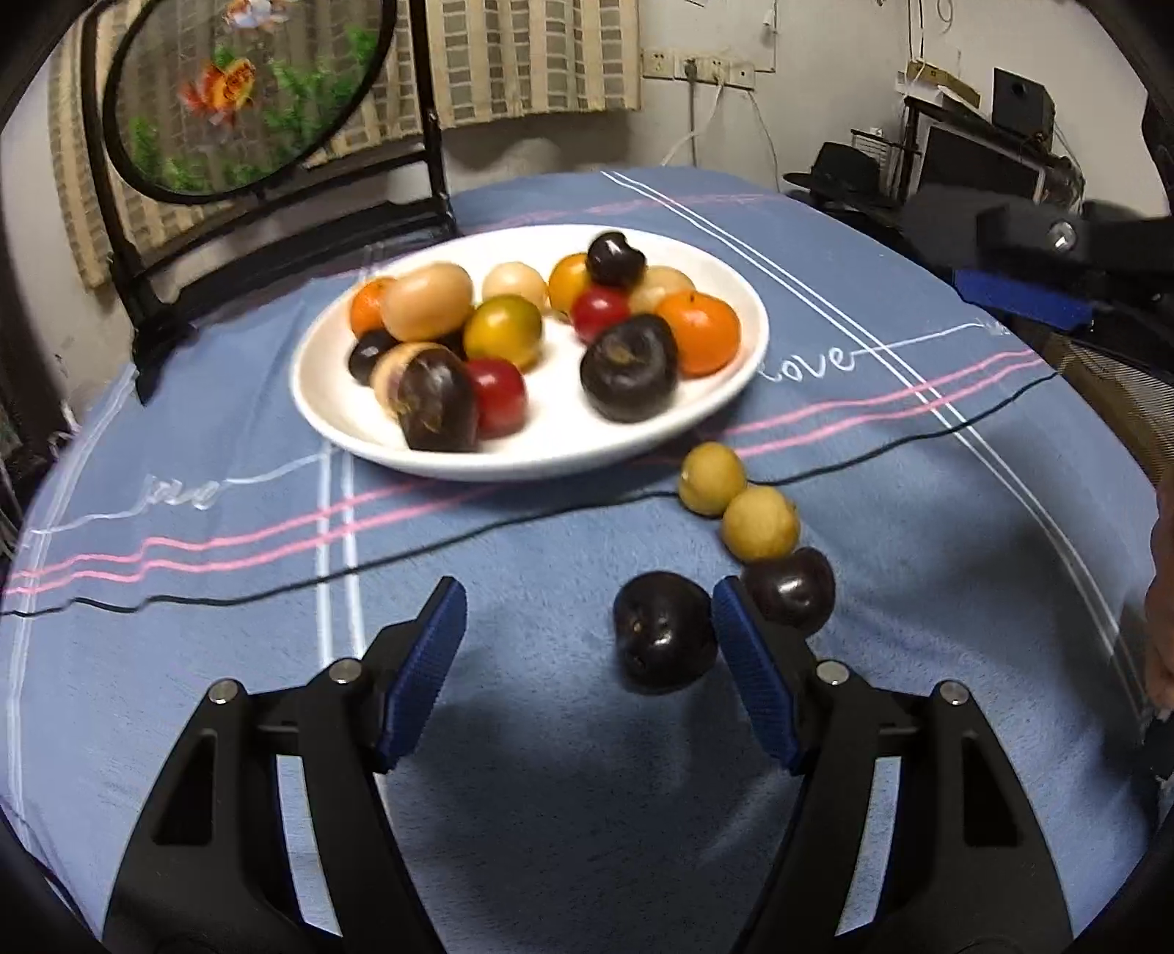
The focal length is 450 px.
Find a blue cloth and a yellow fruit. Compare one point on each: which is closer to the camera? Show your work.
Blue cloth: pixel (569, 813), depth ~ 9.7 cm
Yellow fruit: pixel (711, 481), depth ~ 15.4 cm
Depths: 9.7 < 15.4
Closer to the camera: blue cloth
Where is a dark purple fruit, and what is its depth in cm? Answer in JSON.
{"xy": [666, 643], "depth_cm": 11.3}
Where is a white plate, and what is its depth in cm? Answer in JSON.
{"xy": [560, 452], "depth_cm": 14.3}
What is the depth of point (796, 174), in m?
0.983
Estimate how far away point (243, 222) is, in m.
0.284
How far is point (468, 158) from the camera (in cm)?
84.5
